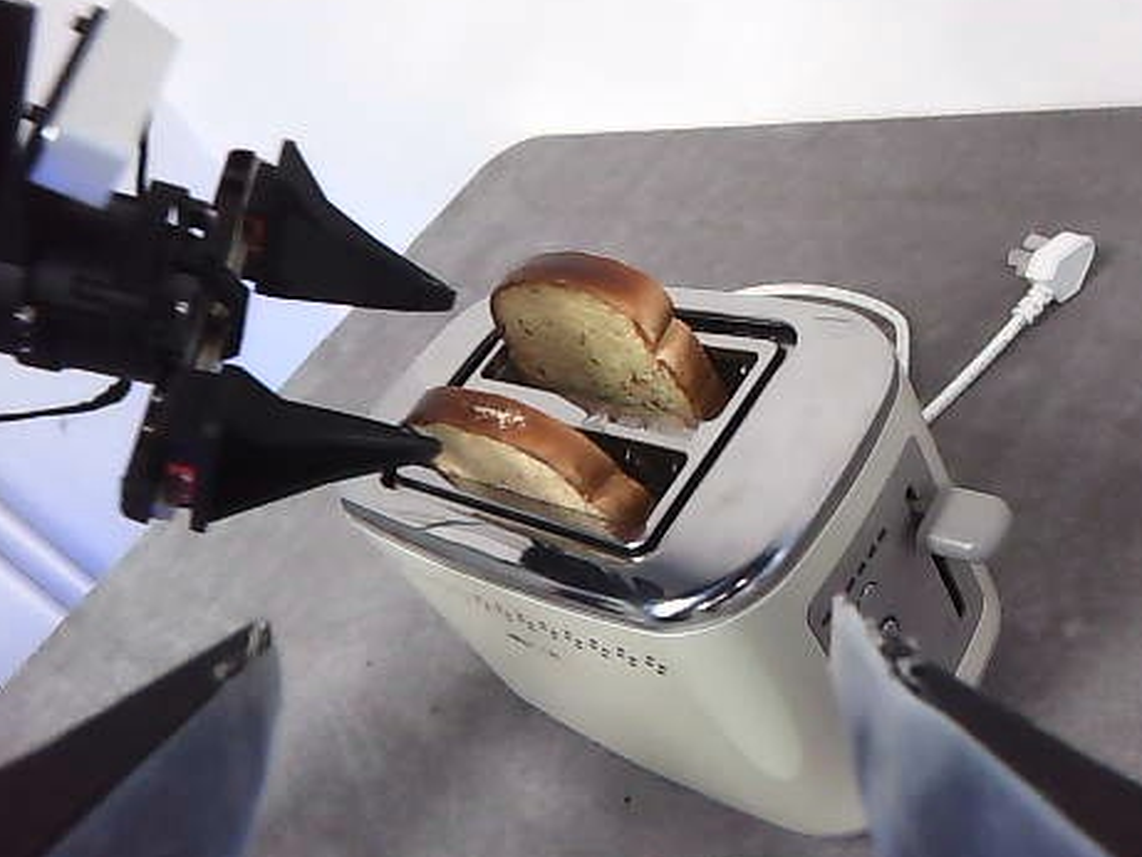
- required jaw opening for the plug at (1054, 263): 4 centimeters
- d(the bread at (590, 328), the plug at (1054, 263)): 31 centimeters
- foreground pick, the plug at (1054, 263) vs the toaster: the toaster
